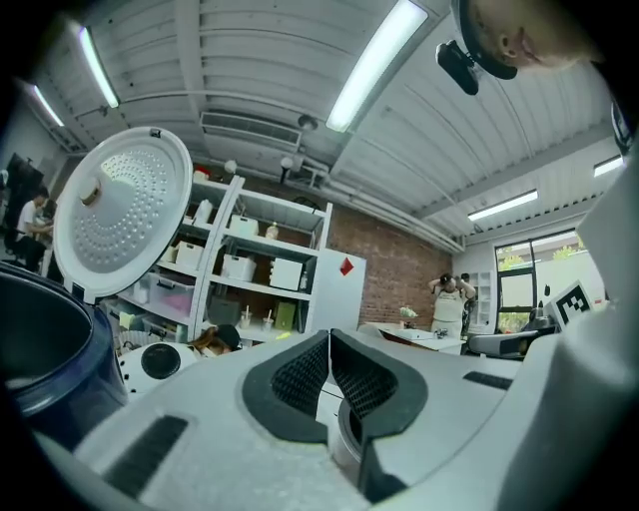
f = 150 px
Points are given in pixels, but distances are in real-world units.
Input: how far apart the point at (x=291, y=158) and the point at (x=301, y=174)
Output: Approximately 0.42 m
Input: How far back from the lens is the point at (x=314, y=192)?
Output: Approximately 2.20 m
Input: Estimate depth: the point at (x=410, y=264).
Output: Approximately 2.78 m
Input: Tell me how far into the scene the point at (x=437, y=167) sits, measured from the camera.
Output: Approximately 1.62 m
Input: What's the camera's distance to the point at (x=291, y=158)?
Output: Approximately 1.64 m
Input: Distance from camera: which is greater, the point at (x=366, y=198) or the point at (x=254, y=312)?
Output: The point at (x=366, y=198)
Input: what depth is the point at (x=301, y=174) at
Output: Approximately 2.06 m
